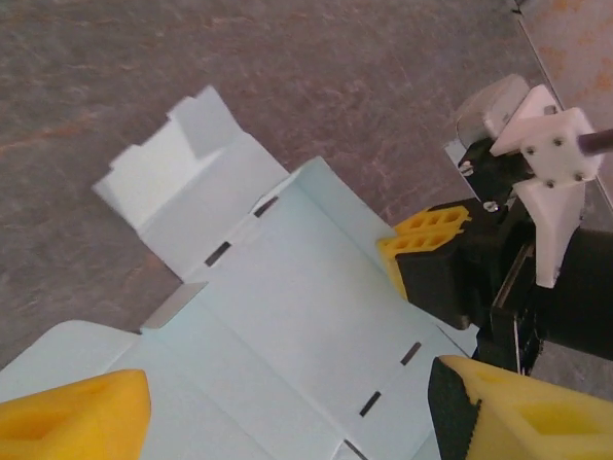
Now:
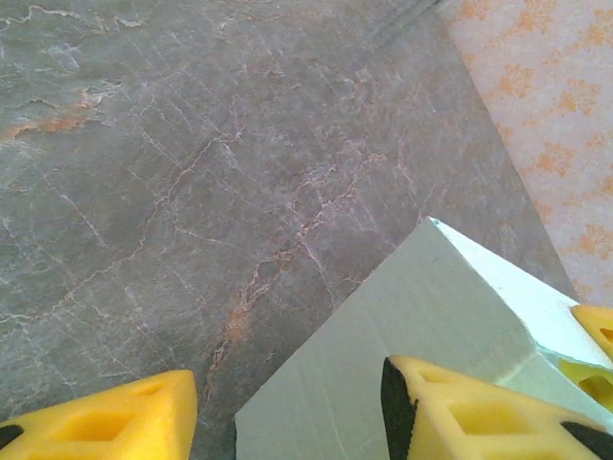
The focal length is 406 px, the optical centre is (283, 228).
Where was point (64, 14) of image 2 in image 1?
[84, 67]
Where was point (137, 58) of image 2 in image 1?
[127, 89]
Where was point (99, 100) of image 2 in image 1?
[94, 116]
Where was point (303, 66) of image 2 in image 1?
[281, 83]
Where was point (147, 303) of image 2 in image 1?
[95, 232]
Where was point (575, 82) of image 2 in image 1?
out of view
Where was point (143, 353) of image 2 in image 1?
[85, 259]
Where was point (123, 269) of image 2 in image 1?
[85, 212]
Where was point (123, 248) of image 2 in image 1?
[88, 201]
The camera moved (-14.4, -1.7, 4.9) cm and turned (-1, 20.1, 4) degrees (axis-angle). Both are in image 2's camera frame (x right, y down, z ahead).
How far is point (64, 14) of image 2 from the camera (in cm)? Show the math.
Match in image 1: (84, 67)
Lens distortion: small
Corrected for the turn = (84, 67) rotated by (1, -20.1, -4) degrees = (-160, 33)
Shift in x = -160 − 64 = -224 px
Pixels from centre = -160 − 283 = -443 px
Depth = (focal length × move right − pixels from centre × move ahead) / shift = (406 × (-14.4) − (-443) × 4.9) / (-224) = (-5846.4 − (-2170.7)) / (-224) = -3675.7 / (-224) = 16.4 cm
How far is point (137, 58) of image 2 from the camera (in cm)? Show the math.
Match in image 1: (127, 89)
Lens distortion: small
Corrected for the turn = (127, 89) rotated by (1, -20.1, -4) degrees = (-87, 66)
Shift in x = -87 − 137 = -224 px
Pixels from centre = -87 − 283 = -370 px
Depth = (focal length × move right − pixels from centre × move ahead) / shift = (406 × (-14.4) − (-370) × 4.9) / (-224) = (-5846.4 − (-1813)) / (-224) = -4033.4 / (-224) = 18.0 cm
